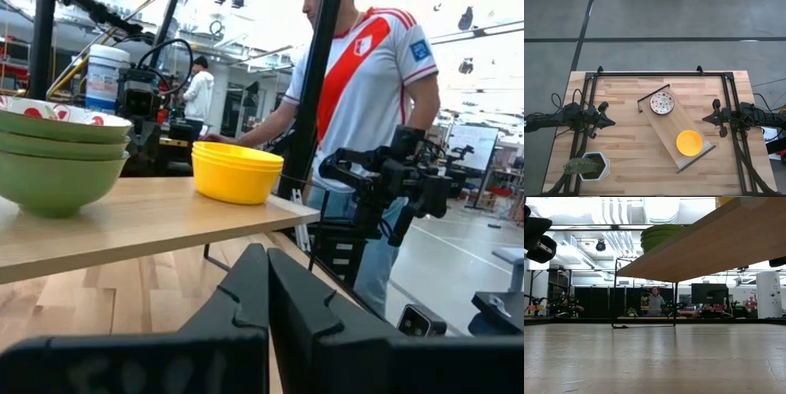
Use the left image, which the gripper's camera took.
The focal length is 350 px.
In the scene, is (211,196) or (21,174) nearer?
(21,174)

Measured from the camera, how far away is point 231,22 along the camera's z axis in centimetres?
390.1

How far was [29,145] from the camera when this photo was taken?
0.237 m

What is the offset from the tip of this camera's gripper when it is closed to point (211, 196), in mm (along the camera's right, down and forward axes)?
(-69, -21, 343)

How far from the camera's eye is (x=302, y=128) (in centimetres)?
84.9

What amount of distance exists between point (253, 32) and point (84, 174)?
4109mm

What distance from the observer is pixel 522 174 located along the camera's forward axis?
3689 mm

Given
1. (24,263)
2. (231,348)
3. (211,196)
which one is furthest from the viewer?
(211,196)

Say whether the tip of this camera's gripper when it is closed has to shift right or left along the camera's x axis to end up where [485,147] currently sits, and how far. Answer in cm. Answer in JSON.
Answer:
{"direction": "right", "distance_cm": 217.0}

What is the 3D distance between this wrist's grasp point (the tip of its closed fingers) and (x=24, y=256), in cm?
18.9

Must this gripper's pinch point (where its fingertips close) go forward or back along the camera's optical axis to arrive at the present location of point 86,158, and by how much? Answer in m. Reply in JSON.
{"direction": "forward", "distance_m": 0.151}

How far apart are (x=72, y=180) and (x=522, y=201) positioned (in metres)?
4.358

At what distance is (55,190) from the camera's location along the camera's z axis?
26.0cm

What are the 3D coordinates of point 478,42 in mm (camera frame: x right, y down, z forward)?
(2239, -1603, 3811)

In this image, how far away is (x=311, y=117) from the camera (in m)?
0.842

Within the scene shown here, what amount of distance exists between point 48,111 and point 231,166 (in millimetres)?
208

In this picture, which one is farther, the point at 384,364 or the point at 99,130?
the point at 99,130

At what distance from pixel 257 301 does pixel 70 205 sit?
25.9 cm

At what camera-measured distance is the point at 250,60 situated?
3.990m

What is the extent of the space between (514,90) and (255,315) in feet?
15.319

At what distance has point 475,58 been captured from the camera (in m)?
3.860

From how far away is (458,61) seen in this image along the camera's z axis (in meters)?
3.936

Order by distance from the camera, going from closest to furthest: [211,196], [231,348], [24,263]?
1. [231,348]
2. [24,263]
3. [211,196]

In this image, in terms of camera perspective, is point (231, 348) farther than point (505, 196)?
No

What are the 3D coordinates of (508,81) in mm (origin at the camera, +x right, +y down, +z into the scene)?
(2527, -1187, 3802)

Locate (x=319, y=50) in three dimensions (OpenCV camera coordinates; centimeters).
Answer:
(12.2, -31.5, 77.4)

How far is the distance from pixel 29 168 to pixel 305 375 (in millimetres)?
258
